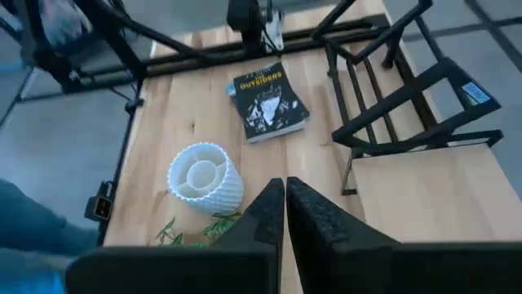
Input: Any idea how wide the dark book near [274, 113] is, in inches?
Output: 5.8
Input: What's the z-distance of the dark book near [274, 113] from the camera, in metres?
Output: 0.645
